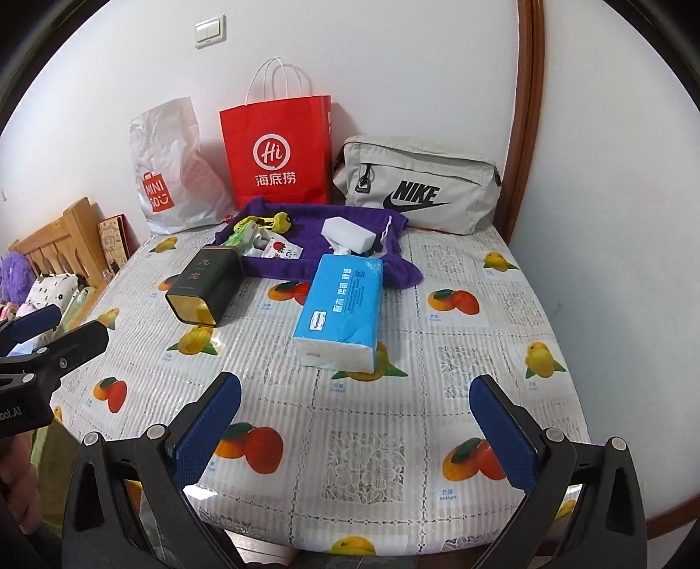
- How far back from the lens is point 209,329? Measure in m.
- ~0.355 m.
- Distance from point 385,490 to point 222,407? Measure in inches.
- ~7.9 in.
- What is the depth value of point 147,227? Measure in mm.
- ~724 mm.
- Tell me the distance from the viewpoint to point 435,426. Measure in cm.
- ~25.8 cm.
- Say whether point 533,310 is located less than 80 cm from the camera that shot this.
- Yes.
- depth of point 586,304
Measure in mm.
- ~401 mm.
